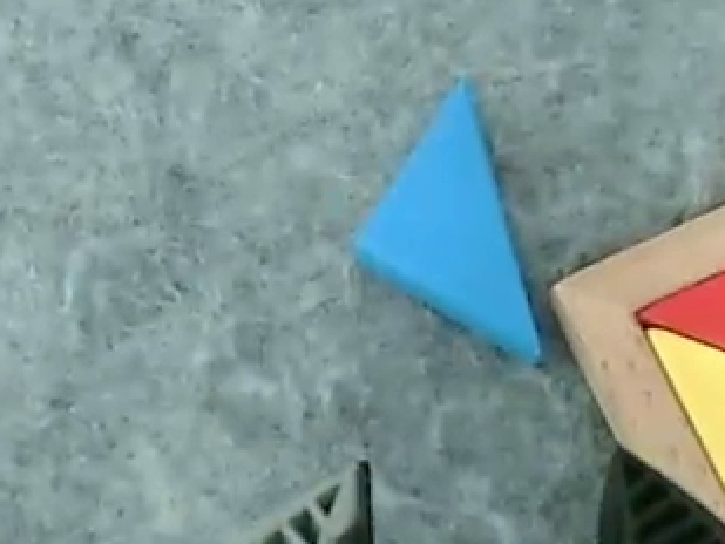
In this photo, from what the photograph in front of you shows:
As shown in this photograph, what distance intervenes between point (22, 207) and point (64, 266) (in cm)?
1.1

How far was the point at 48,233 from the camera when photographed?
0.544 ft

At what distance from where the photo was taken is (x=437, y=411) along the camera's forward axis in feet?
0.524

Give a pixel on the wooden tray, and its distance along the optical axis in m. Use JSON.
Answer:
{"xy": [597, 338], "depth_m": 0.156}

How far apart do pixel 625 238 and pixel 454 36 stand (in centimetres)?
4.3

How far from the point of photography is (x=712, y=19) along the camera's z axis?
0.587ft

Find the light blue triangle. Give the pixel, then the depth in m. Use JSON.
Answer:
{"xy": [449, 226], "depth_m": 0.160}

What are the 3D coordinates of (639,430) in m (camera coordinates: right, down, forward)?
(0.041, 0.023, 0.152)

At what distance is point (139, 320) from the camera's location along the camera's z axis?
6.39 inches

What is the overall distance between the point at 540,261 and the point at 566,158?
1.8cm

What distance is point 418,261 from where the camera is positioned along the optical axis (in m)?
0.158

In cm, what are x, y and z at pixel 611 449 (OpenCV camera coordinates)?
(3.8, 2.7, 15.9)

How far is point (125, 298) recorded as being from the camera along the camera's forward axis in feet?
0.535

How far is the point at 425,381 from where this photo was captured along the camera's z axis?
161 millimetres

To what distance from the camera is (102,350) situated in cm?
16.1

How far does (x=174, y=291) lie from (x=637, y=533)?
82 millimetres
